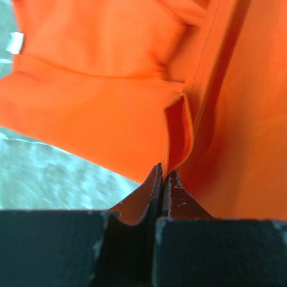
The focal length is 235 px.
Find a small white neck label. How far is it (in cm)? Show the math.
Position in the image: (15, 41)
Edge pixels: (13, 53), (18, 32)
Span in the image = sqrt((18 - 13)^2 + (53 - 32)^2) = 22 px
Actual span ≈ 2.8 cm
Depth = focal length * actual span / span in the image = 235 * 2.8 / 22 = 29.9 cm
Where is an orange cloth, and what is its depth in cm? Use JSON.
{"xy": [104, 83], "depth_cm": 23.2}
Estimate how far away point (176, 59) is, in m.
0.21
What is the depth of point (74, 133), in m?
0.24
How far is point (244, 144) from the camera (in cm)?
17.8
